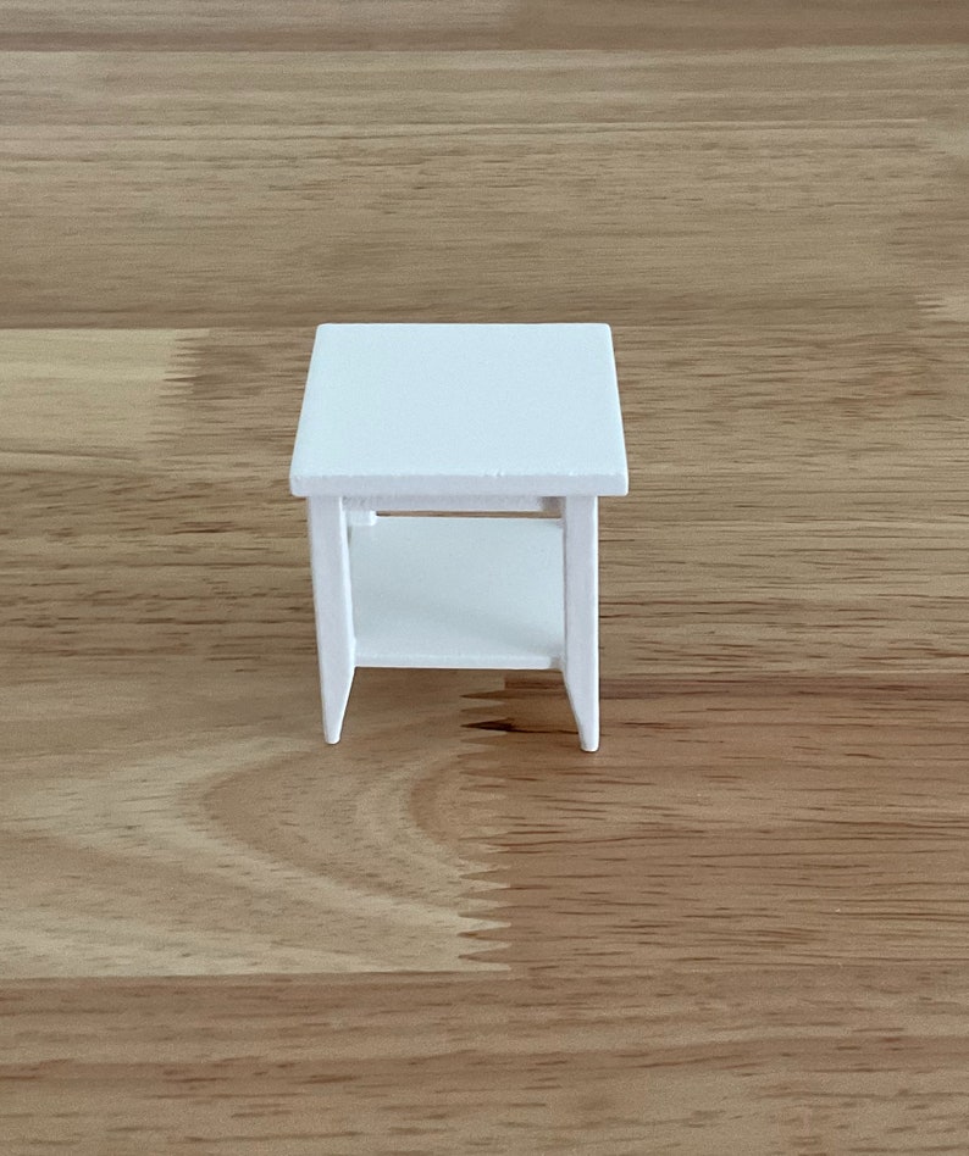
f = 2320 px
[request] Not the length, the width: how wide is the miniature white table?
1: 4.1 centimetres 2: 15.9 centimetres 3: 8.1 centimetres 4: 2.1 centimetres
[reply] 1
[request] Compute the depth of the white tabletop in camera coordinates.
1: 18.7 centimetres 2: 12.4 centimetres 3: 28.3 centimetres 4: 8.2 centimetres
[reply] 3
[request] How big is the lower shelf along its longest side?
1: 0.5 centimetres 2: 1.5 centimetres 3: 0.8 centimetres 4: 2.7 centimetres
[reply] 4
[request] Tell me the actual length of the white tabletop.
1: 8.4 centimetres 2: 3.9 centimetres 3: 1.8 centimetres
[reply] 2
